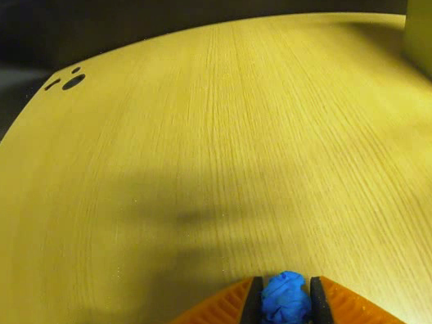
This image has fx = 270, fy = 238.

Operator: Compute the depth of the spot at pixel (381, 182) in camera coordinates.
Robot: 16.5cm
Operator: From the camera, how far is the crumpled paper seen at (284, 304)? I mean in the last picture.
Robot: 10.7cm
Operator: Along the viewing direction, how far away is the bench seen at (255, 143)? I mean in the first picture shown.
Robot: 22.1cm
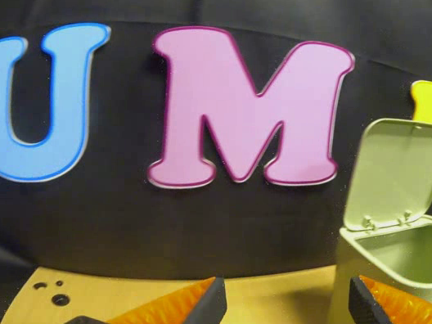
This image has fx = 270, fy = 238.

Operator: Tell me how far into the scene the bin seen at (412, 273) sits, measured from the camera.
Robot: 34.6cm
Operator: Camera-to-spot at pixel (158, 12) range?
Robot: 36.7cm
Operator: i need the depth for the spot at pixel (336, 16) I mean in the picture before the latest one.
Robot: 41.9cm
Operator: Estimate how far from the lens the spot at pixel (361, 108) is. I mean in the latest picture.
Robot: 44.7cm
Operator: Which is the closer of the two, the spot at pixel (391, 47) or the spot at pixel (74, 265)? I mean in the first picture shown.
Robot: the spot at pixel (74, 265)
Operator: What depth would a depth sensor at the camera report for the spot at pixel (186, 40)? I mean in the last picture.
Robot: 38.5cm
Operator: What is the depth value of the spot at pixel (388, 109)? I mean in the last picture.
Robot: 45.3cm
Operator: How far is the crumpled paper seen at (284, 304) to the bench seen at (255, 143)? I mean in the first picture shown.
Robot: 15.0cm
